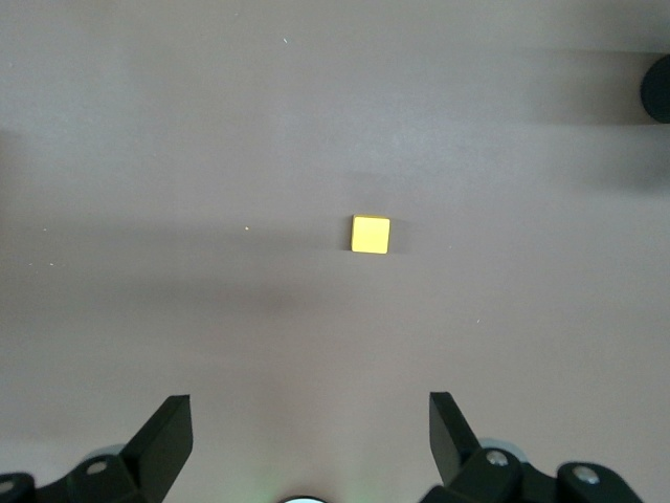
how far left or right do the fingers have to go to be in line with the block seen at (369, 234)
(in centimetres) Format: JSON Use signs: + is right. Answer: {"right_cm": 5.9}
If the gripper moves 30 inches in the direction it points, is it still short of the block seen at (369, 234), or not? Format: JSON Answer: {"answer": false}
